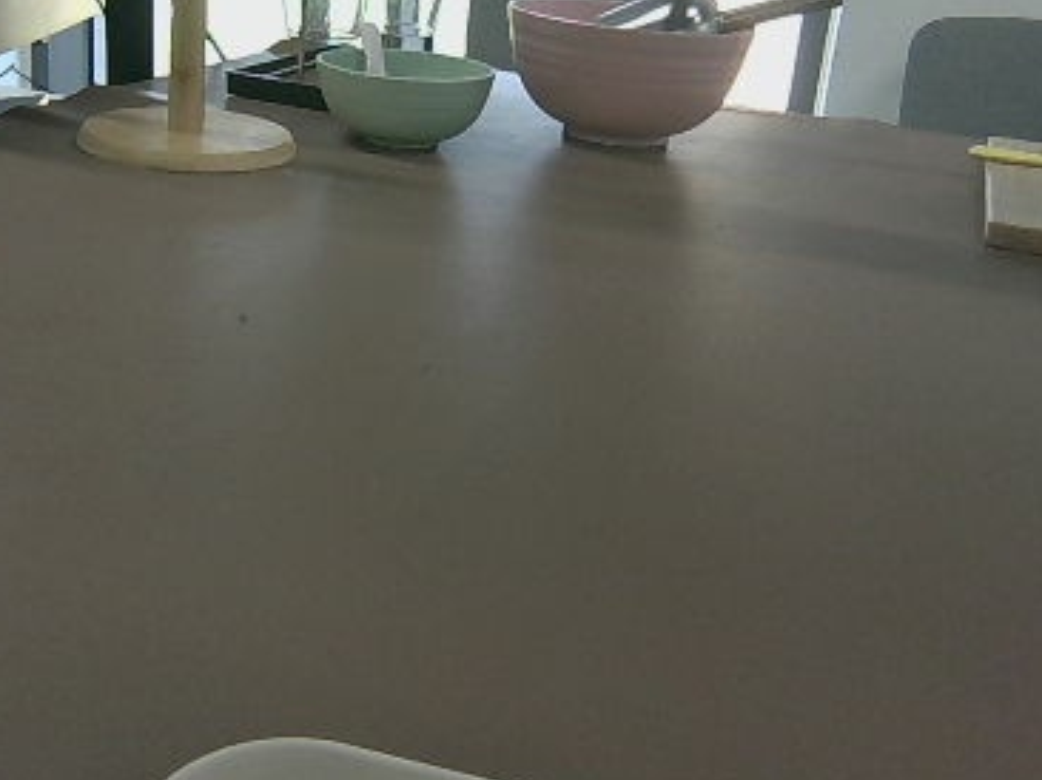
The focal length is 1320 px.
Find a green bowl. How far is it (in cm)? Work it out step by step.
Pixel: (428, 98)
Endpoints: (323, 94), (482, 106)
Span in pixels = √((482 − 323)² + (106 − 94)²) = 159 px
Physical span ≈ 11.7 cm
Depth = focal length × physical span ÷ span in pixels = 1320 × 11.7 ÷ 159 = 97.1 cm
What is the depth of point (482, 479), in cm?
47.7
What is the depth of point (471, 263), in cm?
71.9
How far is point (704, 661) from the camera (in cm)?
37.9
